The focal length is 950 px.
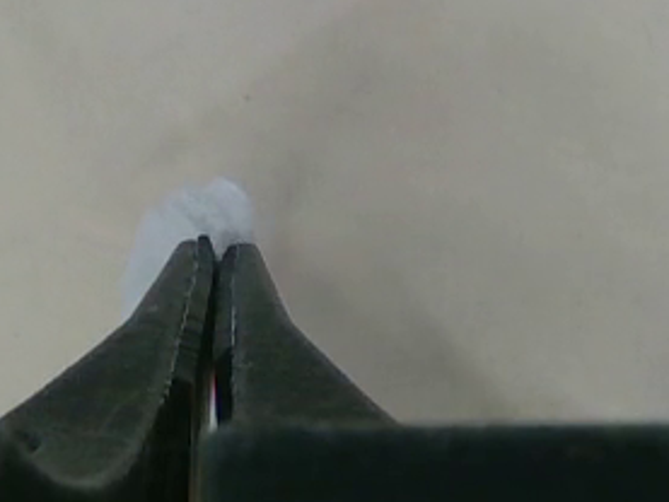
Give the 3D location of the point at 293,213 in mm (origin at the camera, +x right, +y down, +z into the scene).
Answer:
(-11, -10, 242)

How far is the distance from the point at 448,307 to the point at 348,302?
24 millimetres

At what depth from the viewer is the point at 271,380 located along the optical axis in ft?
0.296

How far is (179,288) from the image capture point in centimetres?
11.9

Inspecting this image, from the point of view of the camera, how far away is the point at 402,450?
34 mm

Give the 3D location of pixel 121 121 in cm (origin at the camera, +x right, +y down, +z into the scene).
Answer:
(-6.0, -3.7, 26.3)

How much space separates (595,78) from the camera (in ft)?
0.716

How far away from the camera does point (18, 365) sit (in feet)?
0.877

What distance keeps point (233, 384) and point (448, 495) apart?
5.8 cm

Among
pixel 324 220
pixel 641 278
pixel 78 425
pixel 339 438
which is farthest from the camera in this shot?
pixel 324 220

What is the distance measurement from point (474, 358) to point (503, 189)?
0.039 m

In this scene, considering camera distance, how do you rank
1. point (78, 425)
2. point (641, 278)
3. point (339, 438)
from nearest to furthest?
point (339, 438) < point (78, 425) < point (641, 278)

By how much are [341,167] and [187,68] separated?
0.055m

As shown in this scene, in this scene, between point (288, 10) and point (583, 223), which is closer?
point (583, 223)

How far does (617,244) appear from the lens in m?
0.214

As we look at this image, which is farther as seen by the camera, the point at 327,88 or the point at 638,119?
the point at 327,88

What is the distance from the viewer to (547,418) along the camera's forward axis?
8.52 inches

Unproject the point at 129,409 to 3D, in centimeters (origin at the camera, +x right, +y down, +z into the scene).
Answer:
(-1.8, 1.4, 8.3)

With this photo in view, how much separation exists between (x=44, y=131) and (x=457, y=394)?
141 millimetres

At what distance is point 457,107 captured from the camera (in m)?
0.229

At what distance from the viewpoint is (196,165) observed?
0.253 m

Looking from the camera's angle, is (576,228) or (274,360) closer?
(274,360)

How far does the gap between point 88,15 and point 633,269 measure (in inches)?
6.58
